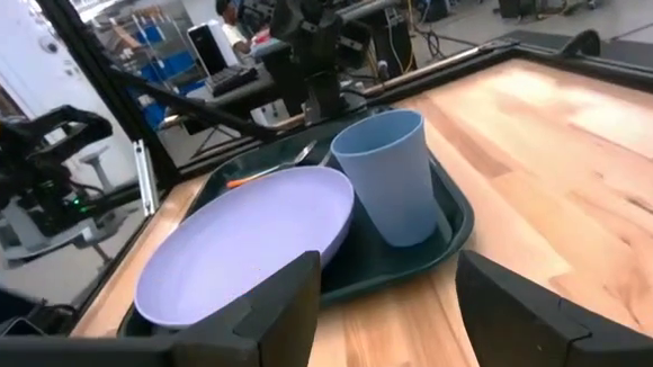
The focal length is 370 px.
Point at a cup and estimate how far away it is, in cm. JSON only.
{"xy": [378, 150], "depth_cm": 28.0}
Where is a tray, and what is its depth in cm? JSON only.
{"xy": [370, 265], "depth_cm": 33.9}
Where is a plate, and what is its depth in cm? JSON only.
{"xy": [276, 218], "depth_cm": 46.1}
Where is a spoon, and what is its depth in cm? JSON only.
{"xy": [311, 145], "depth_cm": 64.2}
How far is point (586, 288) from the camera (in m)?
0.25
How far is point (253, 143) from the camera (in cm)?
74.9
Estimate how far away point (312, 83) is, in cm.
67.7
